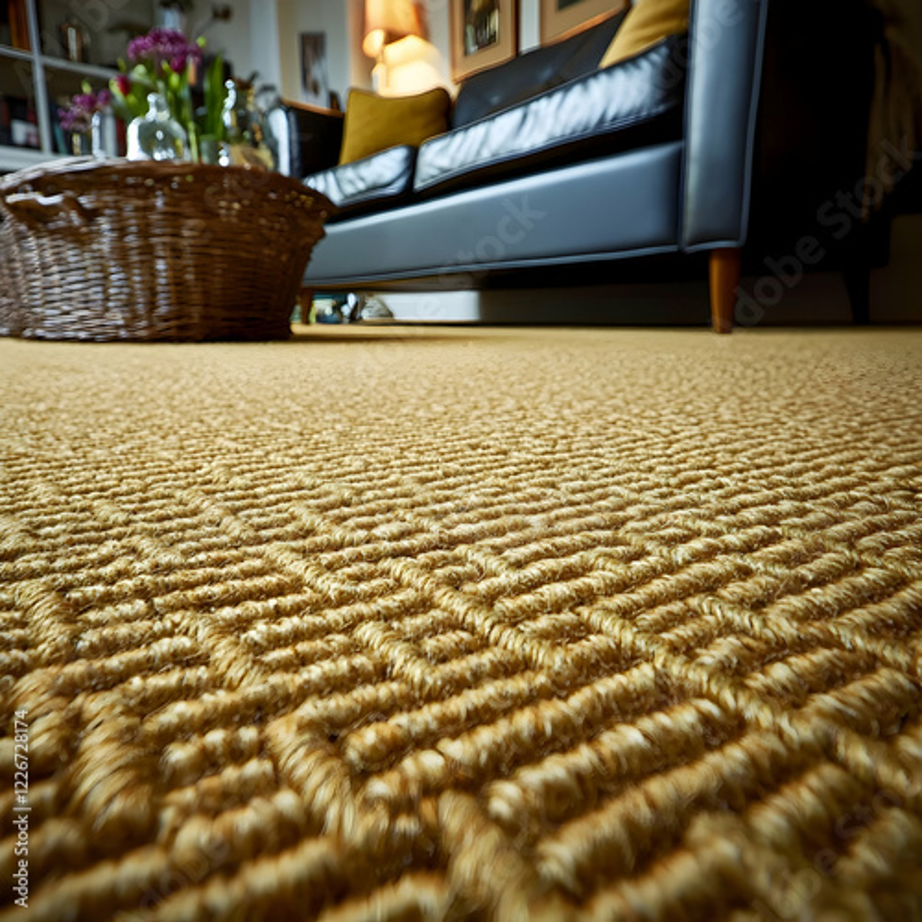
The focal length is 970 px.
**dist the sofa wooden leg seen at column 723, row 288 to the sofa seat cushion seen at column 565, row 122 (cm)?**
47.0 centimetres

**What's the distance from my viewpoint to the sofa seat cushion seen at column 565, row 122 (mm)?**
1932 millimetres

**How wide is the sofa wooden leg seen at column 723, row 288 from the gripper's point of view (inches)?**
1.9 inches

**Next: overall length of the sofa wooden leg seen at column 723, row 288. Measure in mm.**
159 millimetres

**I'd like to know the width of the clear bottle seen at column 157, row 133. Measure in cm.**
11.2 centimetres

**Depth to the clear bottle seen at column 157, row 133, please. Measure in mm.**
1886 millimetres

